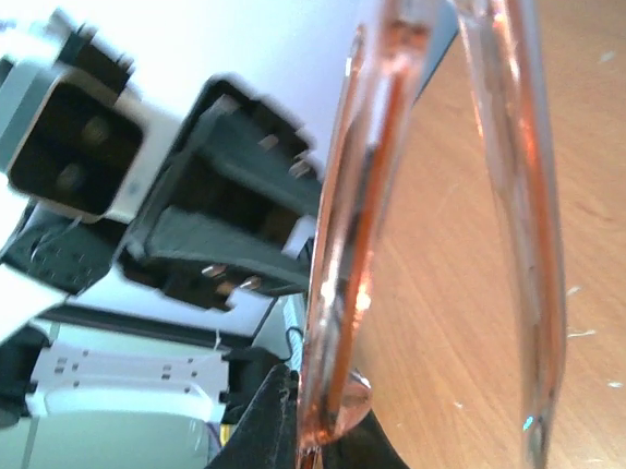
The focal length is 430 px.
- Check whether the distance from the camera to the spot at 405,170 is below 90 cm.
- Yes.
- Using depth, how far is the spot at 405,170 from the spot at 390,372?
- 25 cm.
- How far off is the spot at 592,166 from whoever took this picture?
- 32 cm.
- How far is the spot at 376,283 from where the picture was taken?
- 54 cm.
